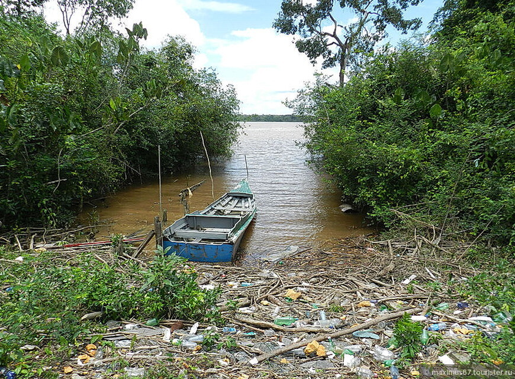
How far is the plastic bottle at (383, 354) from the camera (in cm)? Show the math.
Endpoints: (372, 349), (394, 358)
Physical size ≈ 22.5 cm
Apparent size = sqrt((394 - 372)^2 + (358 - 349)^2) = 24 px
Focal length ≈ 330 px
Depth = focal length * physical size / apparent size = 330 * 22.5 / 24 = 309.4 cm
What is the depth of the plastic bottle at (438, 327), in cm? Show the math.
Endpoints: (427, 328), (446, 325)
Physical size ≈ 20.3 cm
Apparent size = sqrt((446 - 427)^2 + (328 - 325)^2) = 19 px
Depth = focal length * physical size / apparent size = 330 * 20.3 / 19 = 352.6 cm
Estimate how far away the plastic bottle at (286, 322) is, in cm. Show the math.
Endpoints: (273, 320), (296, 320)
Physical size ≈ 27.4 cm
Apparent size = 296 - 273 = 23 px
Depth = focal length * physical size / apparent size = 330 * 27.4 / 23 = 393.1 cm
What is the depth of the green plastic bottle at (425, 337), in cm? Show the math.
Endpoints: (426, 329), (423, 345)
Physical size ≈ 15.5 cm
Apparent size = sqrt((426 - 423)^2 + (345 - 329)^2) = 16 px
Depth = focal length * physical size / apparent size = 330 * 15.5 / 16 = 319.7 cm
